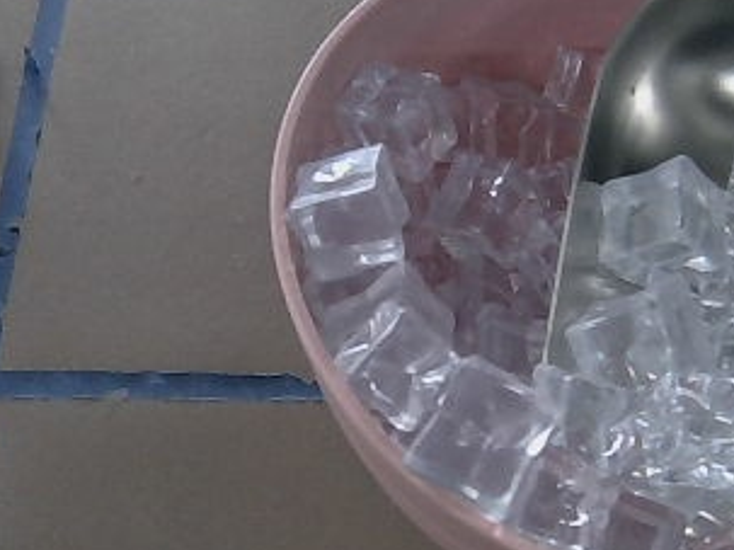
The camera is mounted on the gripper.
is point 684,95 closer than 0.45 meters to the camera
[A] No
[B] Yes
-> B
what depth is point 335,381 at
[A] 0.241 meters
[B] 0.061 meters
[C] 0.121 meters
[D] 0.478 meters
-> A
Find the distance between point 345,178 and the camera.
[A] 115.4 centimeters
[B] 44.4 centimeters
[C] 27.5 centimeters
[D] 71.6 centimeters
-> C
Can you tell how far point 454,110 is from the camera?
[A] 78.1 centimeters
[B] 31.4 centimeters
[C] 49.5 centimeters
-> B
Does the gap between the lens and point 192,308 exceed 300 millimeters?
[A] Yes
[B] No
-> A
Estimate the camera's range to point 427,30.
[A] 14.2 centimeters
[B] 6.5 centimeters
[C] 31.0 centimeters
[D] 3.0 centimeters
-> C
